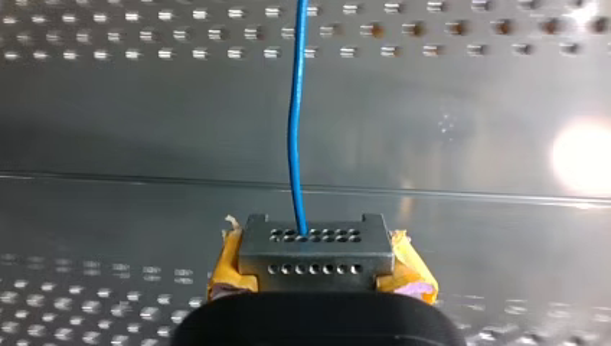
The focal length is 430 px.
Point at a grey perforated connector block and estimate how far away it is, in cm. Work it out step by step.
Position in the image: (332, 260)
Edge pixels: (239, 253), (391, 253)
Size in pixels = 391 − 239 = 152 px
Physical size ≈ 4.0 cm
Depth = focal length × physical size ÷ size in pixels = 430 × 4.0 ÷ 152 = 11.3 cm
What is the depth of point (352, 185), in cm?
22.5
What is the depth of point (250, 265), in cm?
11.6
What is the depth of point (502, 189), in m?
0.211
